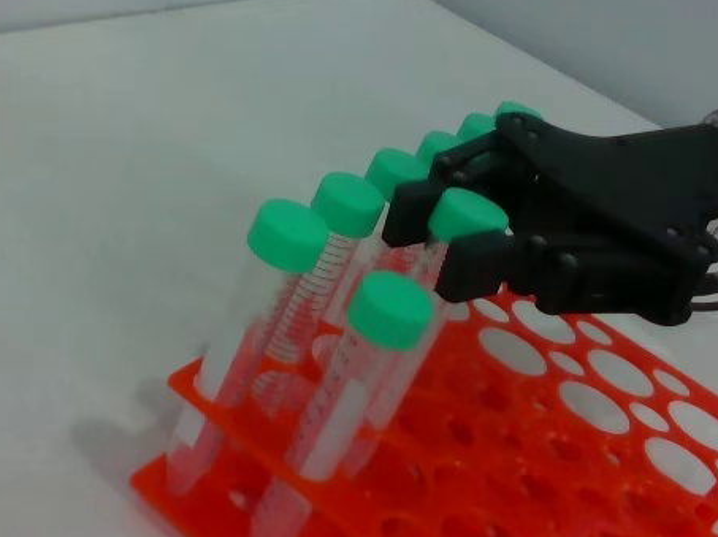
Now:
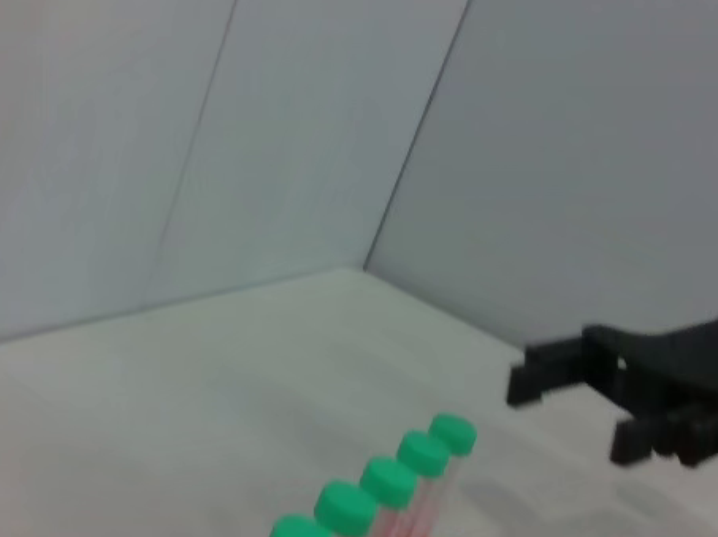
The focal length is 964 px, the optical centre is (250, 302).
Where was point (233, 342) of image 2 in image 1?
[266, 49]
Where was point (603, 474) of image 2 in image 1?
hidden
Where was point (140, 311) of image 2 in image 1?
[165, 9]
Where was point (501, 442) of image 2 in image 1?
hidden
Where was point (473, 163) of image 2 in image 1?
out of view
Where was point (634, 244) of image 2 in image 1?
out of view
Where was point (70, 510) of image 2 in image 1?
[96, 198]
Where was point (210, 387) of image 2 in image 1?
[241, 91]
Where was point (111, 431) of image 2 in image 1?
[137, 126]
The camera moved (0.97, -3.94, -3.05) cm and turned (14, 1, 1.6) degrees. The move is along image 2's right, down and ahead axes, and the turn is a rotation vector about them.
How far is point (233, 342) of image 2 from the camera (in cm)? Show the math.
Same point in image 1: (266, 49)
Lens distortion: small
Without the rotation = (266, 49) rotated by (-14, -1, -1.6) degrees = (245, 290)
Parallax in y = 290 − 342 = -52 px
Pixels from centre = 290 − 302 = -12 px
Depth = (focal length × move down − pixels from centre × move ahead) ÷ parallax = (964 × (-3.94) − (-12) × (-3.05)) ÷ (-52) = (-3798.16 − 36.6) ÷ (-52) = -3834.76 ÷ (-52) = 73.7 cm
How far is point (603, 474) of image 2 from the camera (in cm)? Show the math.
Same point in image 1: hidden, so can't triangulate
Depth by eye ≈ 75.3 cm
